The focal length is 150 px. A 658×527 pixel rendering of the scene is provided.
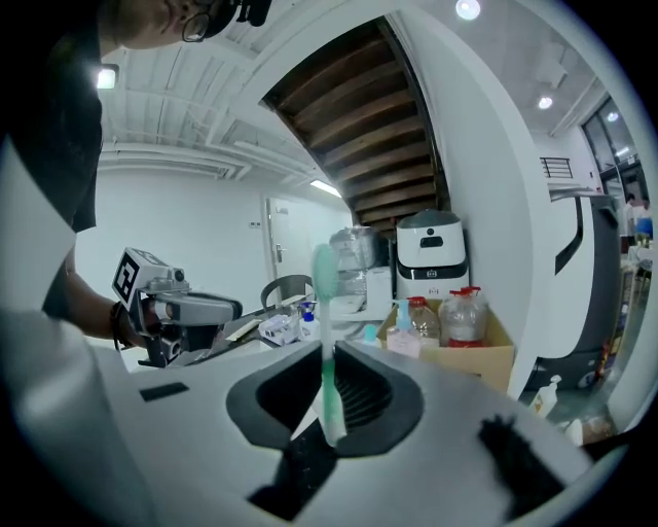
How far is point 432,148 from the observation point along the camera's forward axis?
117.4 cm

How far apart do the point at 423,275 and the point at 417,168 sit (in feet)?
4.354

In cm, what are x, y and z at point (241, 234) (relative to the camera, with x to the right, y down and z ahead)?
(-138.3, -43.8, 216.7)

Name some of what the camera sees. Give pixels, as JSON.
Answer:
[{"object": "toothbrush", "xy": [327, 346]}]

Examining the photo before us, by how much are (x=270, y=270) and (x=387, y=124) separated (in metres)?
2.584

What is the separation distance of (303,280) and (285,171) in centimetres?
202.3

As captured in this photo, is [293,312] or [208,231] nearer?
[293,312]

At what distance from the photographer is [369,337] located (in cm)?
30.3

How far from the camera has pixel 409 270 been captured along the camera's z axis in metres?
1.096

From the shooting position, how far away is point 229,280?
6.530 feet

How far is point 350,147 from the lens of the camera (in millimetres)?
1461

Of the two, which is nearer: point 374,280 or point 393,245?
point 374,280

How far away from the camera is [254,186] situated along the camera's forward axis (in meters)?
2.340

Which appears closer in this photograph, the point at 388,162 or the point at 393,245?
the point at 388,162

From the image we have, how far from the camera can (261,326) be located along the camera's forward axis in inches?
21.24

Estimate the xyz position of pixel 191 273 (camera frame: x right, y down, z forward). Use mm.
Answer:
(-1783, 136, 1587)

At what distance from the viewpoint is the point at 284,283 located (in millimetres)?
1544

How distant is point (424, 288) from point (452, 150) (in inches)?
47.43
